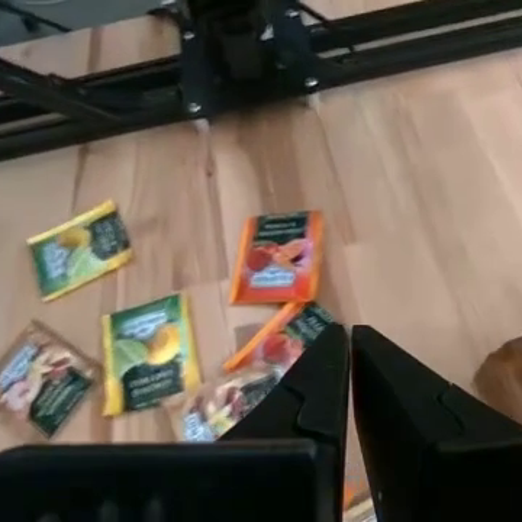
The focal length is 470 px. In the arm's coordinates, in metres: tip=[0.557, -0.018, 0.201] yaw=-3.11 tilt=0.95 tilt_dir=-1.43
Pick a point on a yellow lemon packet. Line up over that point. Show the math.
Yellow lemon packet: at (148, 345)
Spot straight below the gripper: (379, 477)
Gap right in the picture ≈ -0.154 m
Gap up in the picture ≈ 0.086 m
Picture right, in the arm's axes = (cos(yaw), sin(yaw)) = (cos(-3.11), sin(-3.11)) = (-1.000, -0.032)
Picture up, in the arm's axes = (-sin(yaw), cos(yaw)) = (0.032, -1.000)
Move = gap right × picture right + gap up × picture up = -0.154 × (-1.000, -0.032) + 0.086 × (0.032, -1.000) = (0.157, -0.081) m
New position = tip + move = (0.557, -0.018) + (0.157, -0.081) = (0.714, -0.099) m
Distance to move = √(0.157² + (-0.081)²) = 0.177 m
Already lined up (within 0.02 m)? 0.177 ≥ 0.02, so no
